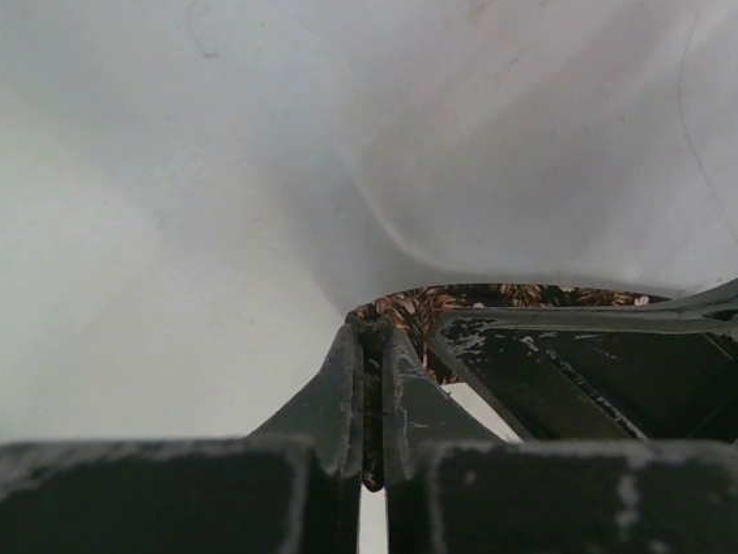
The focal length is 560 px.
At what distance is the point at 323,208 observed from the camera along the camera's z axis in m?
0.191

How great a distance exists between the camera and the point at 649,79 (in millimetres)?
228

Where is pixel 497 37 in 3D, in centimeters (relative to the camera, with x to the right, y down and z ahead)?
(4.6, -8.5, 19.7)

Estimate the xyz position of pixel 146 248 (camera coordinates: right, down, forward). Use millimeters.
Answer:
(-68, -9, 174)

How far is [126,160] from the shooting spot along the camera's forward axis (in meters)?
0.165

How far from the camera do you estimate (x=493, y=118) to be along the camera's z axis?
0.676 feet

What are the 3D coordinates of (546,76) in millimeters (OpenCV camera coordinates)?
(67, -76, 209)

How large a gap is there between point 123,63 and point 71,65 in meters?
0.013

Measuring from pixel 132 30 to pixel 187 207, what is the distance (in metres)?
0.051

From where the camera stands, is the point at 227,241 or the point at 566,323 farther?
the point at 227,241

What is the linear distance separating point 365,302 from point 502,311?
0.183ft

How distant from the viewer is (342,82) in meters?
0.182

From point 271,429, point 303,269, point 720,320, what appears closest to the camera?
point 271,429

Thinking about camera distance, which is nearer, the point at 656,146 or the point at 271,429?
the point at 271,429

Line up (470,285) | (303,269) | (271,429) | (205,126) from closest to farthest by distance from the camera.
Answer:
(271,429) < (205,126) < (303,269) < (470,285)

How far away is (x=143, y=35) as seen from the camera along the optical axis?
158 mm

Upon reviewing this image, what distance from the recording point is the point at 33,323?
0.551ft

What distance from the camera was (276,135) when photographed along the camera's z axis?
7.04 inches

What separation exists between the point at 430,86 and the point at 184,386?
13.2 cm

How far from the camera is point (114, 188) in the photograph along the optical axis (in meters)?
0.166

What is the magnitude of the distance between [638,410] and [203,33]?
0.163 meters

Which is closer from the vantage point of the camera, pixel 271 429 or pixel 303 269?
pixel 271 429

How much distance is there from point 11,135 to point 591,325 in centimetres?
16.7
